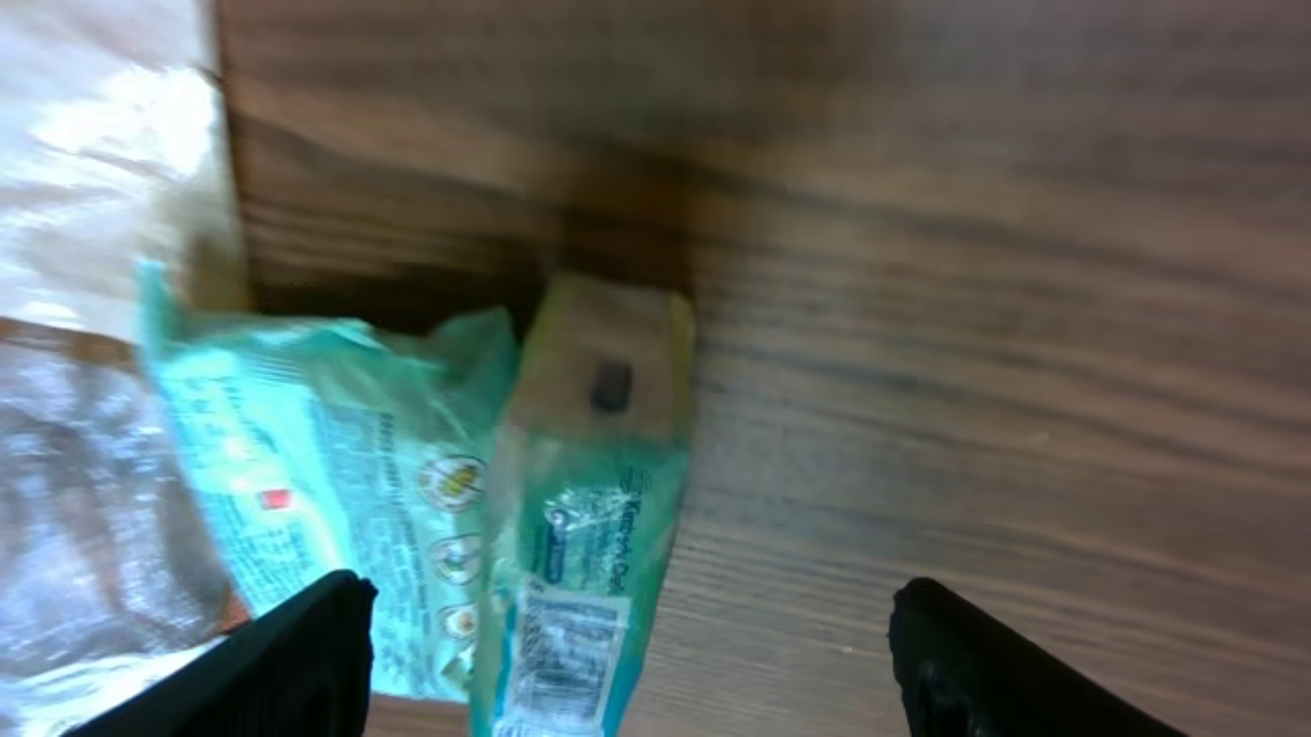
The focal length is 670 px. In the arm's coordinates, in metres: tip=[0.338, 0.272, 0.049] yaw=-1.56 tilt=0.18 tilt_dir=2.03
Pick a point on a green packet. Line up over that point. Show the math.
Green packet: pixel (595, 441)
Going straight down, the gripper lands at: (648, 604)
Error right in the image ≈ -0.007 m
Error up in the image ≈ 0.027 m
Image right, in the arm's axes = (cos(yaw), sin(yaw)) = (cos(-1.56), sin(-1.56)) = (0.011, -1.000)
Image up, in the arm's axes = (-sin(yaw), cos(yaw)) = (1.000, 0.011)
Move = error right * image right + error up * image up = -0.007 * (0.011, -1.000) + 0.027 * (1.000, 0.011) = (0.027, 0.007) m
Target = tip + move = (0.338, 0.272) + (0.027, 0.007) = (0.365, 0.279) m
Distance to move = sqrt(0.027^2 + 0.007^2) = 0.028 m
Already lined up (within 0.02 m)? 0.028 >= 0.02, so no
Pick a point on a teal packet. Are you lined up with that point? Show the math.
Teal packet: pixel (334, 412)
Going straight down, the gripper lands at: (648, 604)
Error right in the image ≈ -0.058 m
Error up in the image ≈ 0.014 m
Image right, in the arm's axes = (cos(yaw), sin(yaw)) = (cos(-1.56), sin(-1.56)) = (0.011, -1.000)
Image up, in the arm's axes = (-sin(yaw), cos(yaw)) = (1.000, 0.011)
Move = error right * image right + error up * image up = -0.058 * (0.011, -1.000) + 0.014 * (1.000, 0.011) = (0.013, 0.058) m
Target = tip + move = (0.338, 0.272) + (0.013, 0.058) = (0.351, 0.330) m
Distance to move = sqrt(0.013^2 + 0.058^2) = 0.059 m
Lined up (within 0.02 m)? 0.059 >= 0.02, so no
